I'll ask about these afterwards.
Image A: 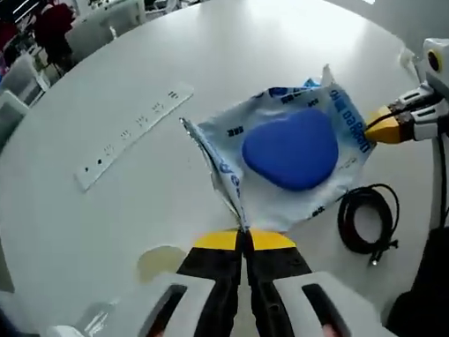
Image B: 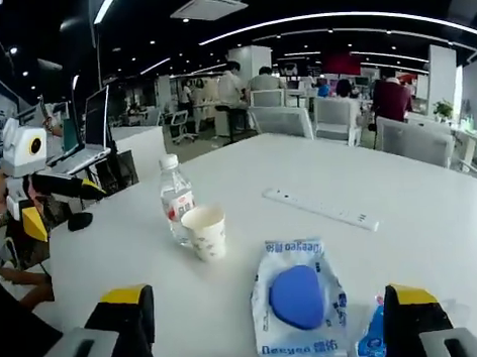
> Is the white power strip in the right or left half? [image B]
Right
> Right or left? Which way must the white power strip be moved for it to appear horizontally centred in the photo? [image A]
Right
